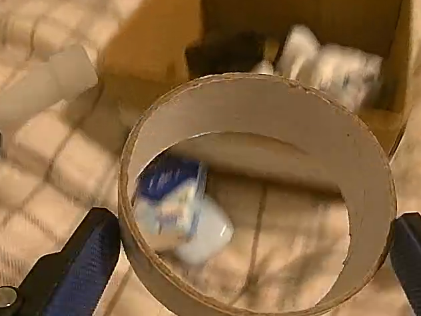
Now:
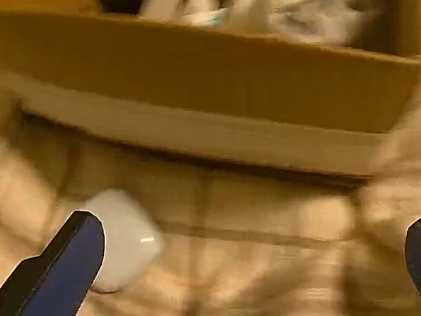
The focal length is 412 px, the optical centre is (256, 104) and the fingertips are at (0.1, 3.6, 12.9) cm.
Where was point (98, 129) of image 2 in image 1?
[192, 154]
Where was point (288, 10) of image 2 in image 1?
[321, 78]
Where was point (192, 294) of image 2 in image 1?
[252, 267]
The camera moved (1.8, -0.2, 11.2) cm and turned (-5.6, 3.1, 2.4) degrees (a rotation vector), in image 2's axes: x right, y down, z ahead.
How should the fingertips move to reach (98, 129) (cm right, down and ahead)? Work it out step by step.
Same point in image 1: (192, 154)
Lens distortion: too large to triangulate
Depth by eye ≈ 20.5 cm
Right of the camera ≈ -8.3 cm
Down from the camera ≈ 1.3 cm
Offset = (right, down, depth) − fingertips = (-8.3, 1.3, 20.5) − (0.1, 3.6, 12.9) = (-8.4, -2.3, 7.6) cm
Would closing now pinch that exact spot? no
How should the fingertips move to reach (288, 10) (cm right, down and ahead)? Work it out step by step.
Same point in image 1: (321, 78)
Lens distortion: too large to triangulate
Depth by eye ≈ 18.4 cm
Right of the camera = (x − centre x) × depth ÷ focal length = (288 − 256) × 18.4 ÷ 412 = 1.4 cm
Down from the camera = (y − centre y) × depth ÷ focal length = (10 − 104) × 18.4 ÷ 412 = -4.2 cm
Offset = (right, down, depth) − fingertips = (1.4, -4.2, 18.4) − (0.1, 3.6, 12.9) = (1.3, -7.8, 5.5) cm
Would closing now pinch that exact spot? no
